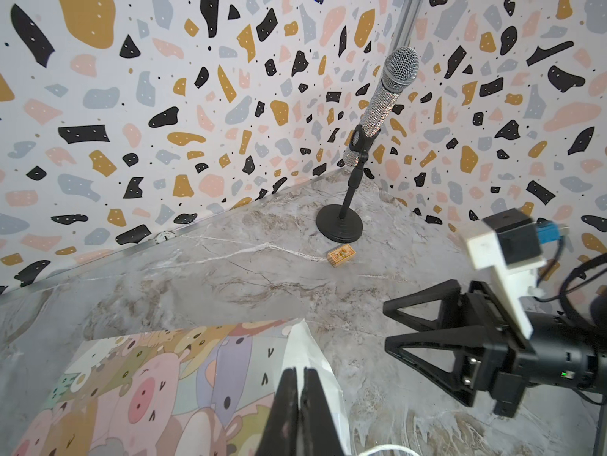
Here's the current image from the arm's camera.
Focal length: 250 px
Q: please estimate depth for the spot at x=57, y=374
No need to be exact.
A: approximately 33 cm
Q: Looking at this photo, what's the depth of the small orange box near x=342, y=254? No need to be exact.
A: approximately 54 cm
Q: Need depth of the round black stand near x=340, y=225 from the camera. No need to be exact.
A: approximately 60 cm
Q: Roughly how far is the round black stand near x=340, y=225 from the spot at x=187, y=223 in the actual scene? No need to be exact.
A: approximately 34 cm
